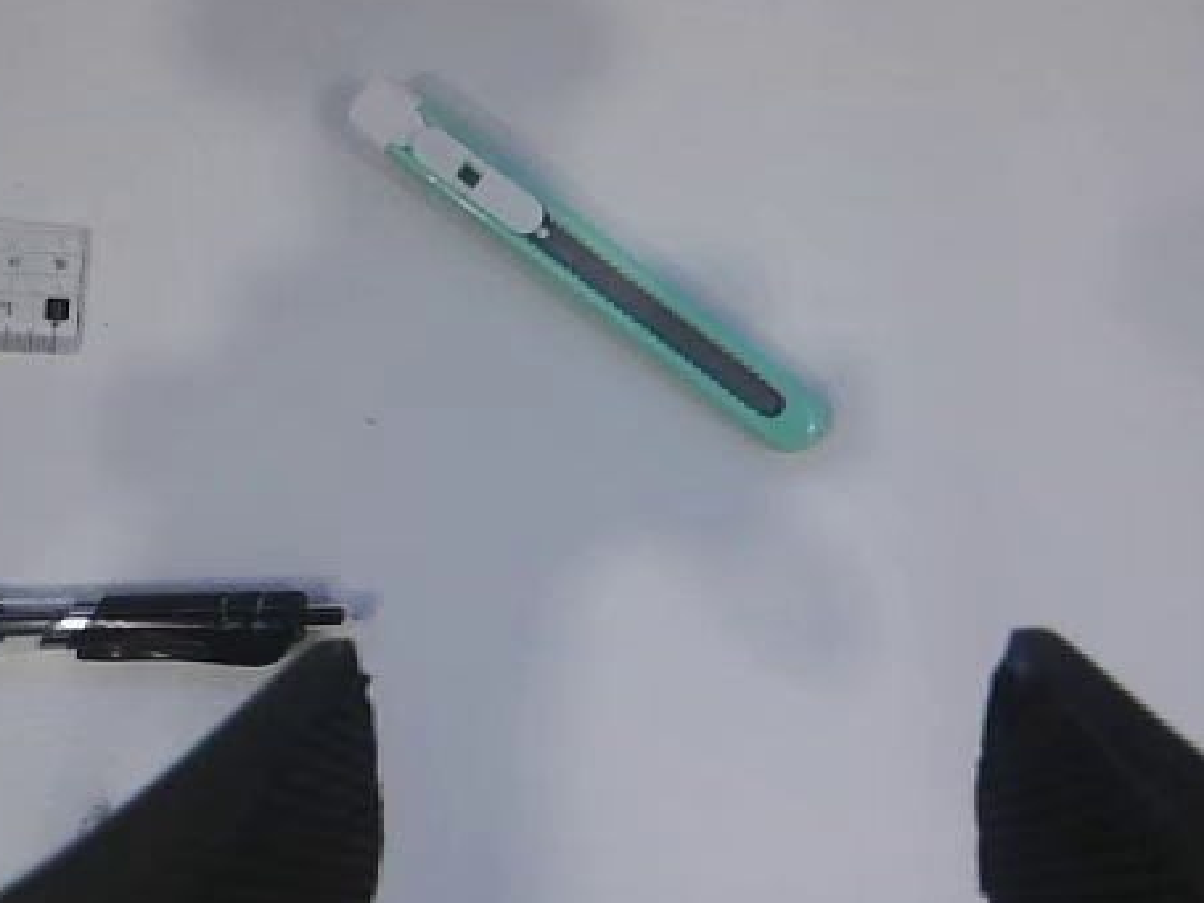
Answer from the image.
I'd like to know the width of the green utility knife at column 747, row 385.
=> around 0.015 m
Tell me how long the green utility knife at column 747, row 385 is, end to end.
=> around 0.129 m
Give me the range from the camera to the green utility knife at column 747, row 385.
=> around 0.290 m
